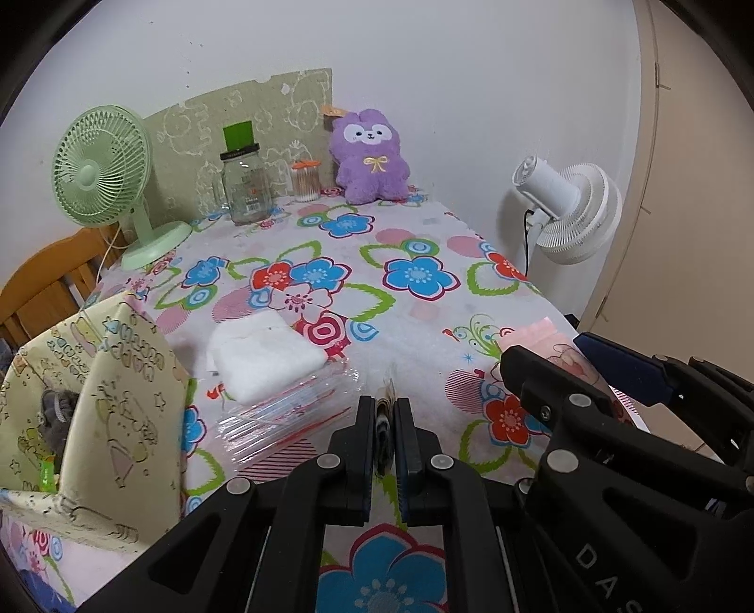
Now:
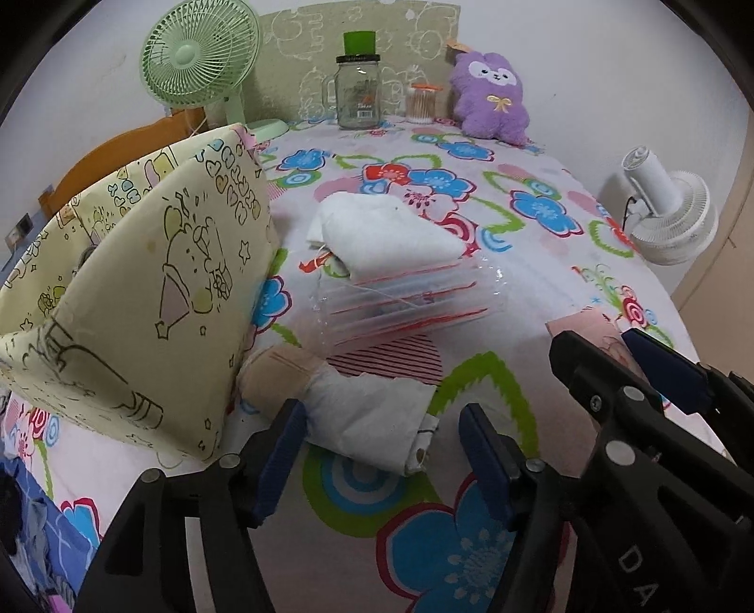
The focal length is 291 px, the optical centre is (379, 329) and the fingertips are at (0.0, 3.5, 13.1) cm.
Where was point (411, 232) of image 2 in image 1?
[278, 357]
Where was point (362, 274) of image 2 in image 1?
[245, 404]
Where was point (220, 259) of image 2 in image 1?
[142, 417]
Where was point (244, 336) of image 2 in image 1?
[178, 461]
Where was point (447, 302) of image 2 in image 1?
[316, 411]
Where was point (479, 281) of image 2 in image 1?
[339, 386]
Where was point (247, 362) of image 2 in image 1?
[185, 481]
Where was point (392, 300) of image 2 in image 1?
[271, 421]
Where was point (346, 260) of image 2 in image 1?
[231, 394]
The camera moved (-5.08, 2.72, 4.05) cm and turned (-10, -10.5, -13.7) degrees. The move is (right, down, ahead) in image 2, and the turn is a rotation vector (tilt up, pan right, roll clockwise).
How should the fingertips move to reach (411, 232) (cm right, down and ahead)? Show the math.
Match in image 1: (278, 357)
Lens distortion: too large to triangulate
Depth: about 16.0 cm
Right of the camera: about 1.8 cm
Down from the camera: about -5.5 cm
Offset = (right, down, depth) - fingertips = (1.8, -5.5, 16.0) - (0.0, 3.5, 13.1) = (1.8, -9.0, 2.9) cm
Between the fingers? no
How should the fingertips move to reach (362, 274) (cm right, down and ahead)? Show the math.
Match in image 1: (245, 404)
Lens distortion: too large to triangulate
Depth: about 14.5 cm
Right of the camera = (x - centre x) * depth / focal length = (362 - 379) * 14.5 / 291 = -0.8 cm
Down from the camera = (y - centre y) * depth / focal length = (274 - 329) * 14.5 / 291 = -2.7 cm
Offset = (right, down, depth) - fingertips = (-0.8, -2.7, 14.5) - (0.0, 3.5, 13.1) = (-0.8, -6.2, 1.4) cm
Between the fingers? no
